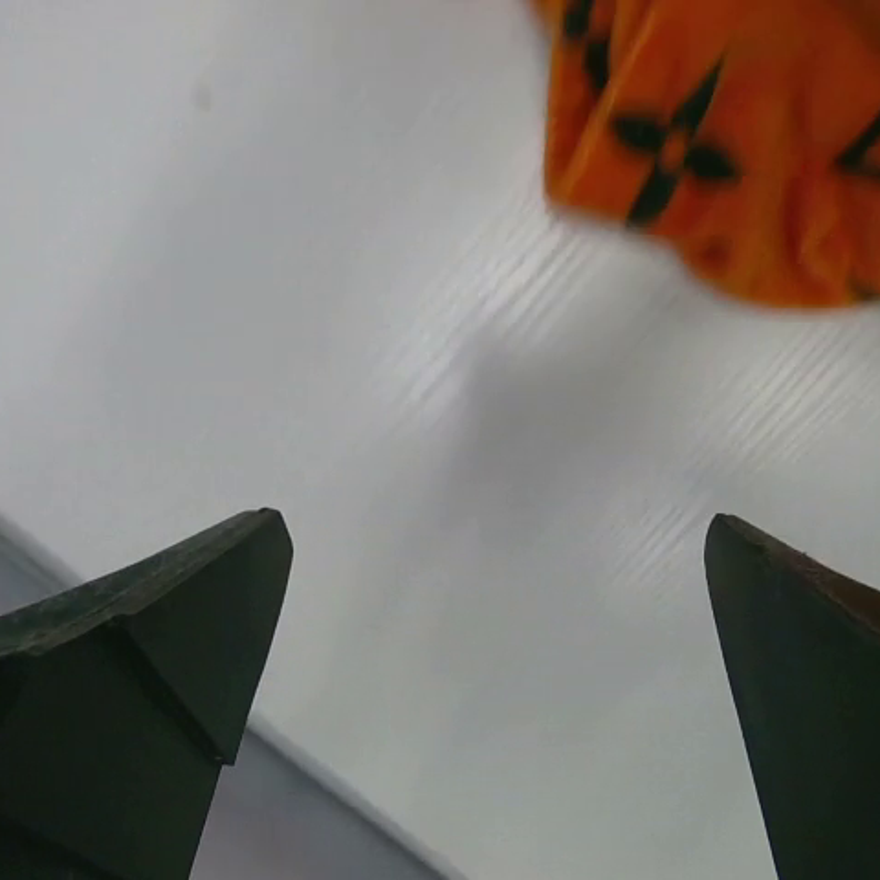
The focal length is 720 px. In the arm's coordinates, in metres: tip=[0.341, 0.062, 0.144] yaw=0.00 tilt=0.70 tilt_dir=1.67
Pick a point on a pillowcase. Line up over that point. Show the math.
Pillowcase: at (820, 149)
Where the gripper would land: (535, 423)
Gap right in the picture ~ 0.093 m
Gap up in the picture ~ 0.095 m
Picture right, in the arm's axes = (cos(yaw), sin(yaw)) = (cos(0.00), sin(0.00)) = (1.000, 0.000)
Picture up, in the arm's axes = (-sin(yaw), cos(yaw)) = (0.000, 1.000)
Move = gap right * picture right + gap up * picture up = 0.093 * (1.000, 0.000) + 0.095 * (0.000, 1.000) = (0.093, 0.095) m
Goal = tip + move = (0.341, 0.062) + (0.093, 0.095) = (0.434, 0.157) m
Length of the move = sqrt(0.093**2 + 0.095**2) = 0.133 m
Lined up before moving (within 0.02 m)? 0.133 >= 0.02, so no
